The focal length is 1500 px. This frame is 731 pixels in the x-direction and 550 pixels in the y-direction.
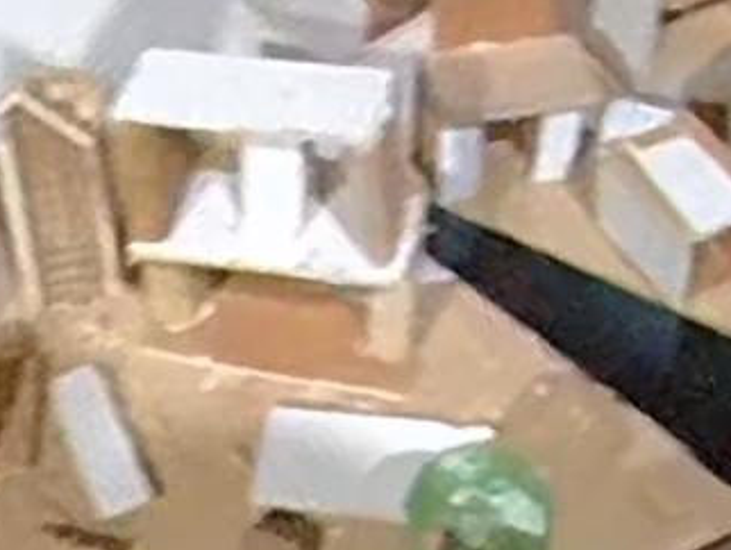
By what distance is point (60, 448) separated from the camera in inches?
27.15

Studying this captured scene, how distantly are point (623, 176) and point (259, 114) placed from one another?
213 mm

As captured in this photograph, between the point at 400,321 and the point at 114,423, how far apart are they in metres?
0.139

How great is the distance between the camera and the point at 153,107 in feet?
2.056

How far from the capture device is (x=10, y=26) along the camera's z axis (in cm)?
120.9

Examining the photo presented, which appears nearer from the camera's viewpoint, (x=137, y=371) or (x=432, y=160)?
(x=137, y=371)

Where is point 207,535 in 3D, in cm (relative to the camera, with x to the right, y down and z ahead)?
(-6.7, 11.0, 64.7)

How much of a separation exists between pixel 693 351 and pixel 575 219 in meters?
0.097

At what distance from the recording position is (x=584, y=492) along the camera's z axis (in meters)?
0.662

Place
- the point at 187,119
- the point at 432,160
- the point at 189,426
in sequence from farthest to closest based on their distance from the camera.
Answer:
the point at 432,160 → the point at 189,426 → the point at 187,119

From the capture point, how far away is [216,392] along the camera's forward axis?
70.1 centimetres

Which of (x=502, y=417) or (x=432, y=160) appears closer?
(x=502, y=417)

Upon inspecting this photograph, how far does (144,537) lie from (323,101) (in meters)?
0.199

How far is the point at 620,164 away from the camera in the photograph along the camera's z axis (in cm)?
74.2

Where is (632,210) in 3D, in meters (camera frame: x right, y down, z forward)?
(0.134, -0.032, 0.742)

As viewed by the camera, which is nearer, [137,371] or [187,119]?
[187,119]

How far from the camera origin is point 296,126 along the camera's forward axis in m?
0.611

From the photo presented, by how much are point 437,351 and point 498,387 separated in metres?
0.038

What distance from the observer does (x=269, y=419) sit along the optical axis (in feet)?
2.271

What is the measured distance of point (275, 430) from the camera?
0.687 metres

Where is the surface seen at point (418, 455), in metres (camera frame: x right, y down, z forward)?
(0.024, 0.081, 0.672)

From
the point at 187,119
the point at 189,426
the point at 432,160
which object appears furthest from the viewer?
the point at 432,160

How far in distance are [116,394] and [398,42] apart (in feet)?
0.724
